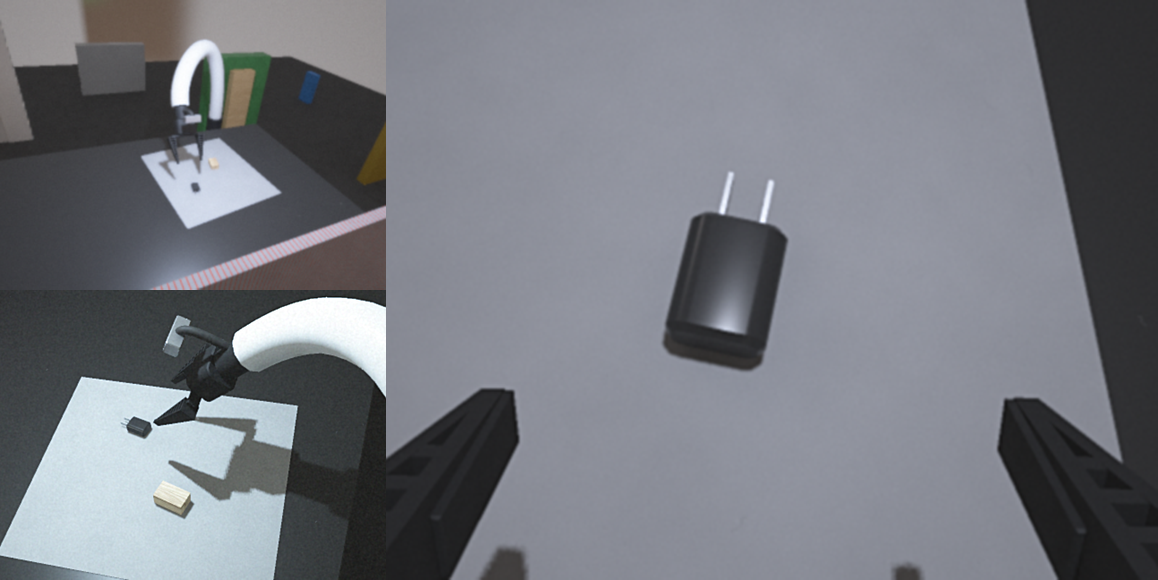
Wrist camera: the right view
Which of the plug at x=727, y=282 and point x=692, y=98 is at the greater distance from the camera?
point x=692, y=98
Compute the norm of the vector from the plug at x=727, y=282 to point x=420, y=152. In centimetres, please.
11.2
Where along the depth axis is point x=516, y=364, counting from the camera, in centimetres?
24.2
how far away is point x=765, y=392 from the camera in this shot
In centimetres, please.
24.6
